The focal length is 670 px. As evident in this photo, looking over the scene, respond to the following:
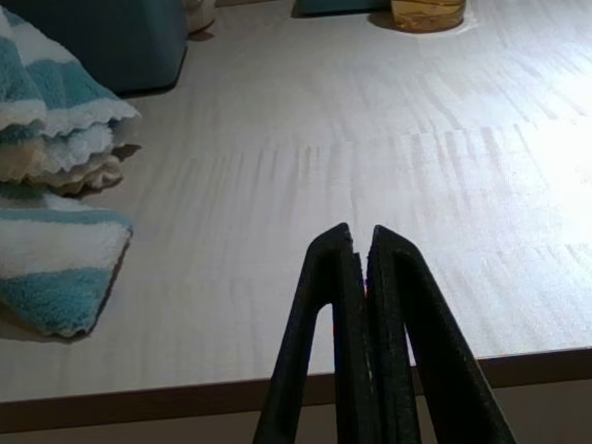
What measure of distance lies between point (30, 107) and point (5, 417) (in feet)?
0.508

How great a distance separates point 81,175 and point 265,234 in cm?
13.2

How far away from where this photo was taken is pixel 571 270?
31.4 cm

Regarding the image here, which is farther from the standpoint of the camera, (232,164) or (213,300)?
(232,164)

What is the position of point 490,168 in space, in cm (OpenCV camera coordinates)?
(11.4, -3.1, 39.7)

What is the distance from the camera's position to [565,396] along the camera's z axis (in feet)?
0.930

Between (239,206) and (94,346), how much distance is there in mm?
123

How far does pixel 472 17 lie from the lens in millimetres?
609

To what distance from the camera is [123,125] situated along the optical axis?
0.448m

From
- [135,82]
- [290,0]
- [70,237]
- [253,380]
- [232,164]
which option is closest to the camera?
[253,380]

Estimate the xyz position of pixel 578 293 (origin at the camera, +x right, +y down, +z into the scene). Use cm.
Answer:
(12.7, 3.3, 30.0)

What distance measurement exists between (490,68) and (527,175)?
0.157 meters

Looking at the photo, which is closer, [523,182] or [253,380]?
[253,380]

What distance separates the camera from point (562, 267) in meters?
0.316

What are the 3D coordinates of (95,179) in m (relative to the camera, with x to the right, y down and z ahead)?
(-0.126, -0.026, 0.426)

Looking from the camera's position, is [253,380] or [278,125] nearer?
[253,380]

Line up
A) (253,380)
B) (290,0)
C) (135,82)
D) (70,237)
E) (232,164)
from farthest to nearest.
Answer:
1. (290,0)
2. (135,82)
3. (232,164)
4. (70,237)
5. (253,380)

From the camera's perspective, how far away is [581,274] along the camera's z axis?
0.310 metres

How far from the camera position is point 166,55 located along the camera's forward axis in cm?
53.0

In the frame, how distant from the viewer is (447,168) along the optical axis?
402mm

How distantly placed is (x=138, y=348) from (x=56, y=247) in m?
0.074

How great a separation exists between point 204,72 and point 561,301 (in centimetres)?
37.3

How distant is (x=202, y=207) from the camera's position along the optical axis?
0.397 metres
